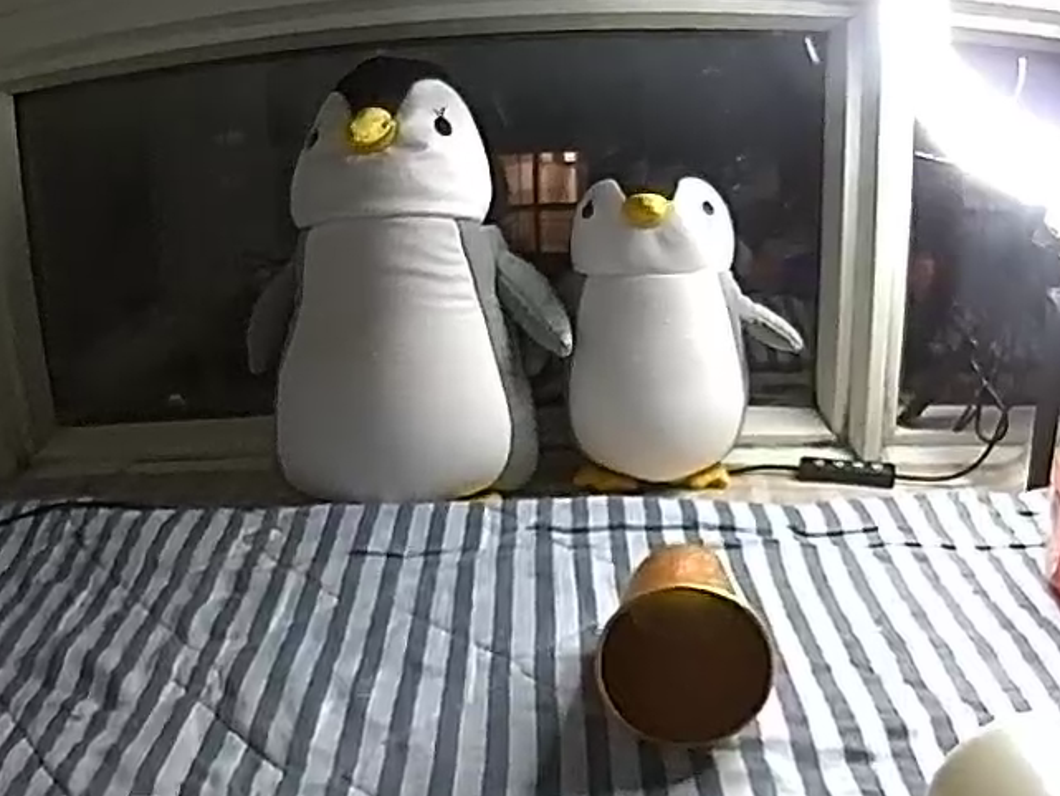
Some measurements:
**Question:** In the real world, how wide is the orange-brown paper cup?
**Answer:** 2.9 inches

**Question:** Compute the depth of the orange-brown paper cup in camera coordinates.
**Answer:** 16.7 inches

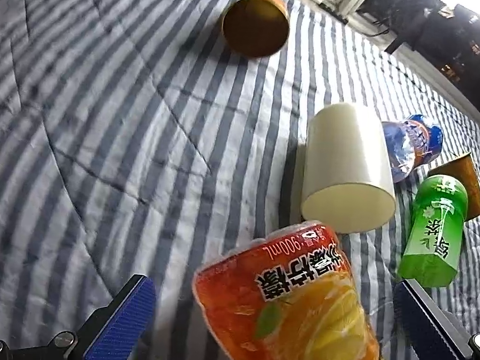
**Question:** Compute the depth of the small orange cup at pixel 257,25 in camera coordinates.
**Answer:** 10.8 inches

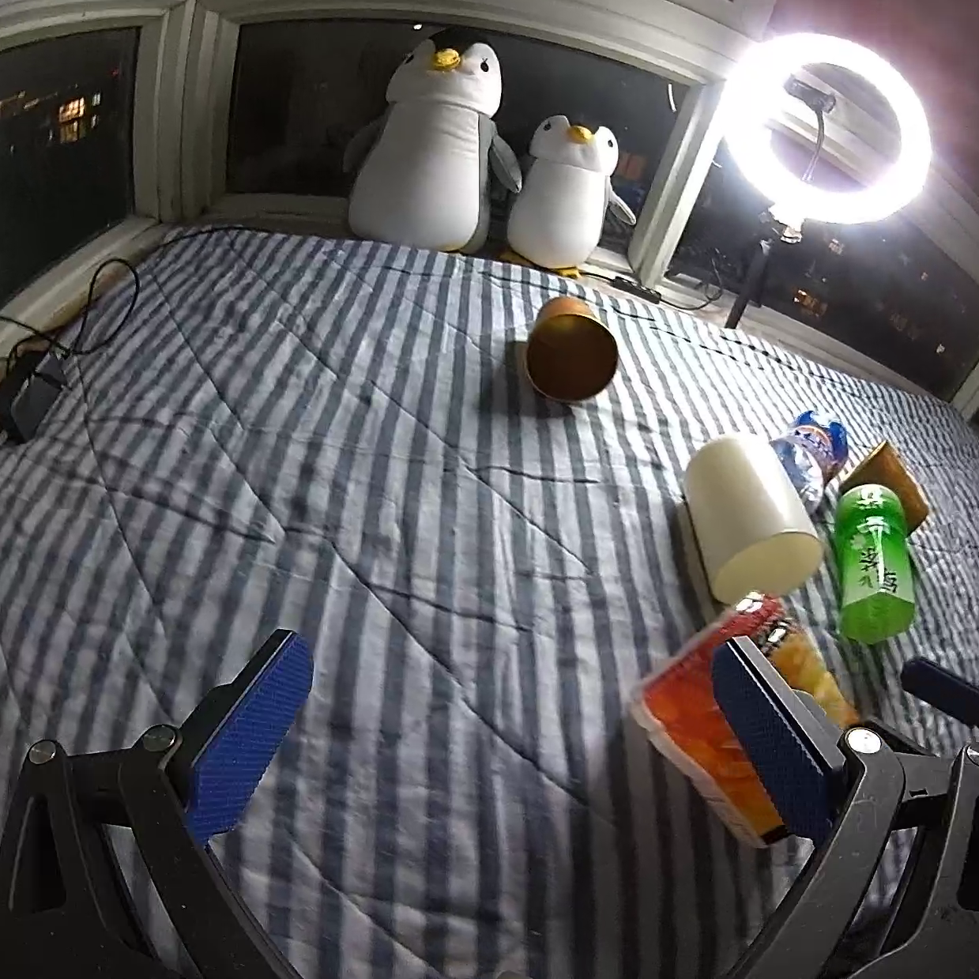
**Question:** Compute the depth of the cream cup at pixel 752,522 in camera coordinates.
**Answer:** 10.0 inches

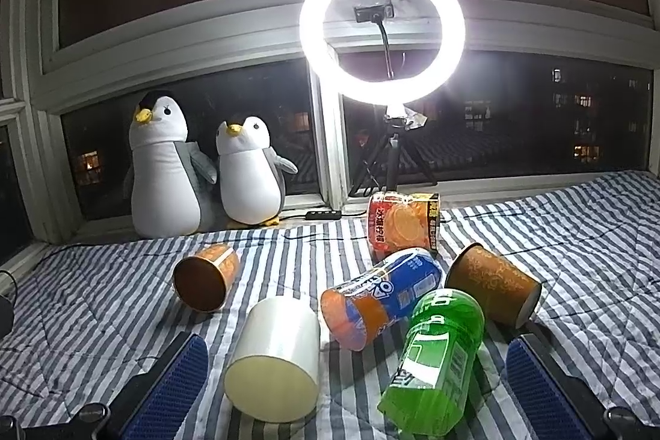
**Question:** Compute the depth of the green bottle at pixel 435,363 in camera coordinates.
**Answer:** 9.8 inches

